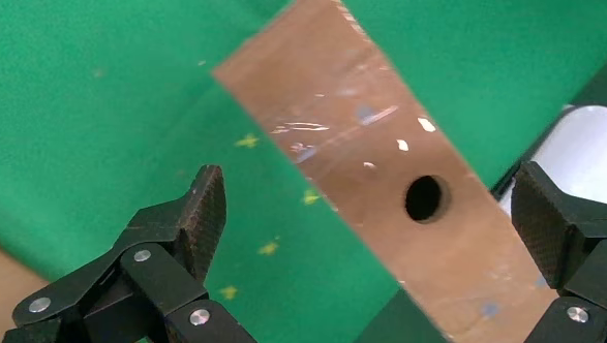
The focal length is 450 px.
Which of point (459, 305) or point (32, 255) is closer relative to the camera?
point (459, 305)

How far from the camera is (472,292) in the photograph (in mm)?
181

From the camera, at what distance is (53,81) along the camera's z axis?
37.0cm

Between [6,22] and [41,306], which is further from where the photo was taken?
[6,22]

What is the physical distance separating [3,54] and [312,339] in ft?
1.201

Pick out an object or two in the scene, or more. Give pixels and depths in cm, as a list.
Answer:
- box (355, 138): 16.8 cm

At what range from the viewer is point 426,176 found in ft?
0.571

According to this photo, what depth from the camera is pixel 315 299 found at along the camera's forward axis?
0.447m

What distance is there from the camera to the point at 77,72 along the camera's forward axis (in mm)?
370

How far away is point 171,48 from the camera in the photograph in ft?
1.224

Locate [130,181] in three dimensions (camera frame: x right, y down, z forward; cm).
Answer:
(-14.6, 0.8, 39.7)

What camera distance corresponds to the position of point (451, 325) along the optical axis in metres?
0.183

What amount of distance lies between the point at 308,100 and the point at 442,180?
0.199ft

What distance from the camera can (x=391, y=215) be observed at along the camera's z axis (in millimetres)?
173

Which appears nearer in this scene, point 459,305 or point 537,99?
point 459,305

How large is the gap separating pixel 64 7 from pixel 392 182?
315 mm

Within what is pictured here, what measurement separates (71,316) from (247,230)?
0.323 metres

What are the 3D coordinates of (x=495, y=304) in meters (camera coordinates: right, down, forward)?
(0.080, 0.055, 0.183)
